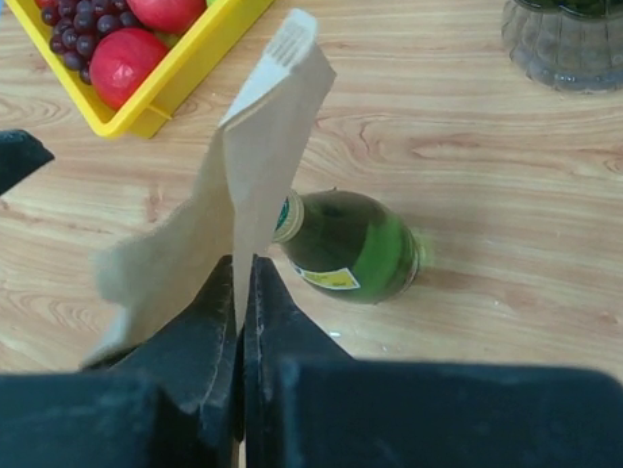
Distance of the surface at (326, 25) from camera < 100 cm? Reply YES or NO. YES
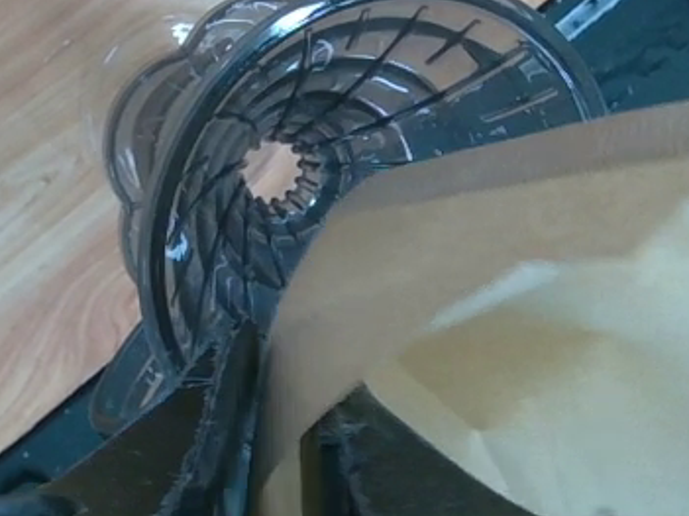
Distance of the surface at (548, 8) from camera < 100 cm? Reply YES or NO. YES
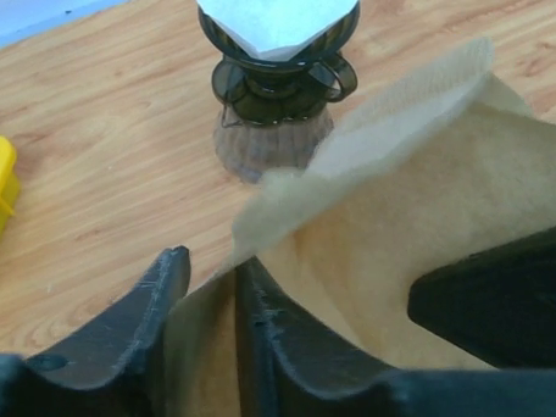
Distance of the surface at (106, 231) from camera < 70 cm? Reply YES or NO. YES
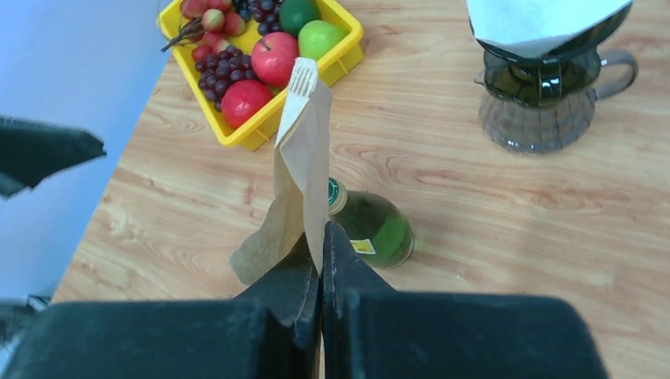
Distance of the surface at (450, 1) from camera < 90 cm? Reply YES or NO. YES
